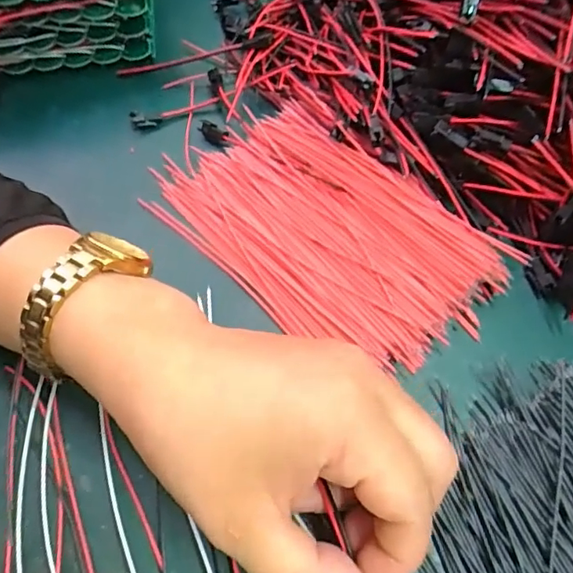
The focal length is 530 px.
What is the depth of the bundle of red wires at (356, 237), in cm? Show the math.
Opposite edges: (197, 151), (478, 337)
True size: about 16.6 cm
Size in pixels = sqrt((478 - 197)^2 + (337 - 151)^2) = 337 px
Depth = focal length * true size / size in pixels = 530 * 16.6 / 337 = 26.1 cm
